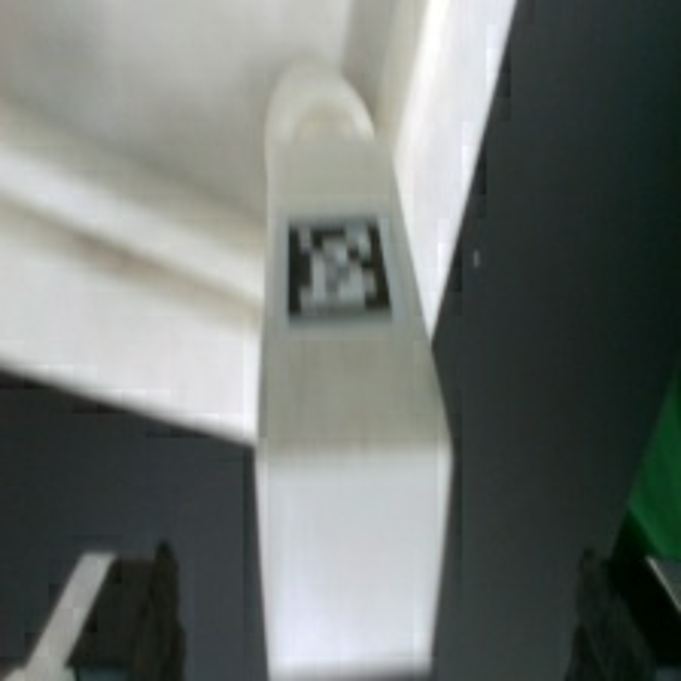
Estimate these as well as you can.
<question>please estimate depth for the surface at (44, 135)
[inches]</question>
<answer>I'd estimate 5 in.</answer>
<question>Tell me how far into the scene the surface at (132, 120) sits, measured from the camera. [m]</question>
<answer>0.14 m, roughly.</answer>
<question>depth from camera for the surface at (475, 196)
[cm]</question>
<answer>Close to 19 cm.</answer>
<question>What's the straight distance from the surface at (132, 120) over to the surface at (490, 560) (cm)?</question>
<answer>My estimate is 19 cm.</answer>
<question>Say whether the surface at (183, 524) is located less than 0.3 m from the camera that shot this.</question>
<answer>Yes</answer>
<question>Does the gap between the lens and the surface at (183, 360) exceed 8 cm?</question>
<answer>Yes</answer>
